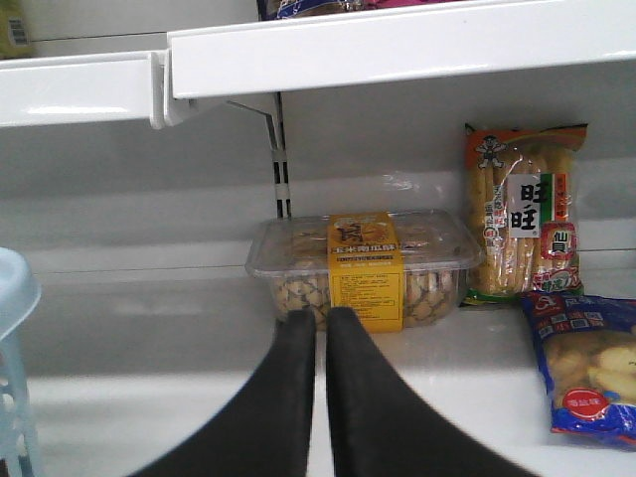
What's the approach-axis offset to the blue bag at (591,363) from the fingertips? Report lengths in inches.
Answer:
Looks like 9.1 in.
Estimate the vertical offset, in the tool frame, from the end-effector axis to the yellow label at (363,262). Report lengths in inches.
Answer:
The up/down move of the end effector in its own frame that lines it up with the yellow label at (363,262) is 5.4 in down.
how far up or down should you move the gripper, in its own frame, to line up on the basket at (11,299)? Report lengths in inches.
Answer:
The up/down offset of the basket at (11,299) from the tool axis, in the gripper frame, is 1.8 in down.
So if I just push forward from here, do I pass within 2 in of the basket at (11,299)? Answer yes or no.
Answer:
no
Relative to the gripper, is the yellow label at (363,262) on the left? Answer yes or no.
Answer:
no
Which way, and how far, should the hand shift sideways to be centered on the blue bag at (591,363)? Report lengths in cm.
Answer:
22.3 cm right to line up with the blue bag at (591,363).
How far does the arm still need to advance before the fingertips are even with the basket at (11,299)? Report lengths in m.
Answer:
The basket at (11,299): 0.103 m.
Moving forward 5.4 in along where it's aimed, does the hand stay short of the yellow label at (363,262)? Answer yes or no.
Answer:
yes
